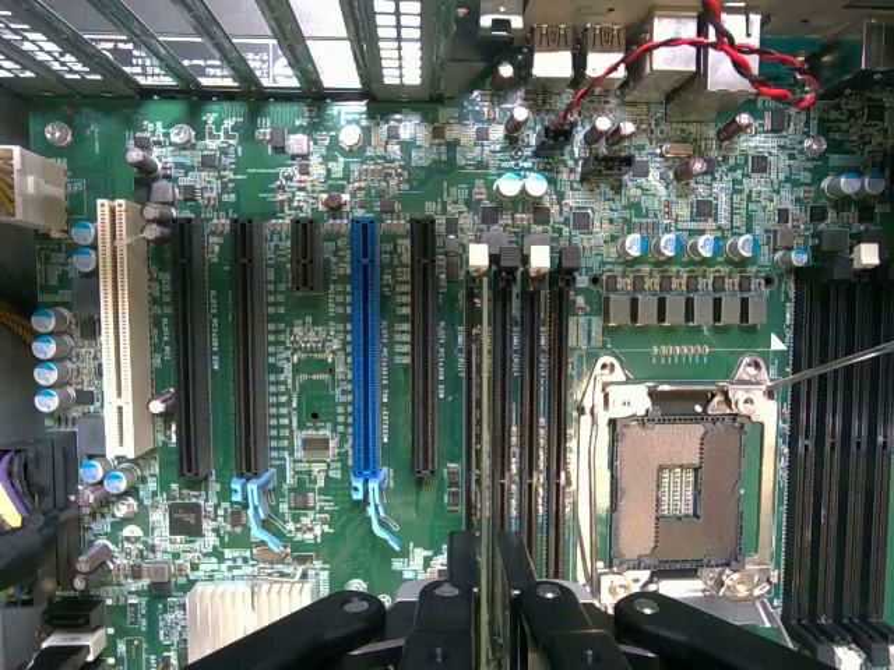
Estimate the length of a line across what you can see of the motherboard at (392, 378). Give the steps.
Physical size ≈ 27.5 cm
Edges: (46, 386), (791, 369)
Size in pixels = √((791 − 46)² + (386 − 369)²) = 745 px
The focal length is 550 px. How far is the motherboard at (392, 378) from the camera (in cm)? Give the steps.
Distance from the camera = focal length × physical size ÷ size in pixels = 550 × 27.5 ÷ 745 = 20.3 cm
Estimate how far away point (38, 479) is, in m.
0.178
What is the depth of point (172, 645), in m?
0.204
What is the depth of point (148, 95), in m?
0.194
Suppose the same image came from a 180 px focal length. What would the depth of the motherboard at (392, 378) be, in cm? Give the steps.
Distance from the camera = focal length × physical size ÷ size in pixels = 180 × 27.5 ÷ 745 = 6.6 cm
